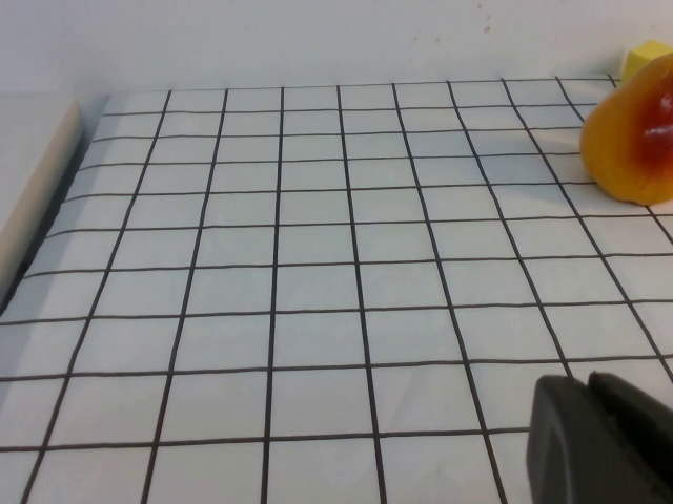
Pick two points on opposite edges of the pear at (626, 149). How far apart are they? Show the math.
Physical size ≈ 7.9 cm
Edge pixels: (626, 79), (626, 201)
Apparent size = 201 - 79 = 122 px
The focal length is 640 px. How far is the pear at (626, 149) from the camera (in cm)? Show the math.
Distance from the camera = focal length * physical size / apparent size = 640 * 7.9 / 122 = 41.4 cm
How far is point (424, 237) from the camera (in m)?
0.411
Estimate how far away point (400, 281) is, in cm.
37.8
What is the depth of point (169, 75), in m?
0.559
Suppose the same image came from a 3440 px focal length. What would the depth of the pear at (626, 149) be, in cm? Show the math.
Distance from the camera = focal length * physical size / apparent size = 3440 * 7.9 / 122 = 222.8 cm
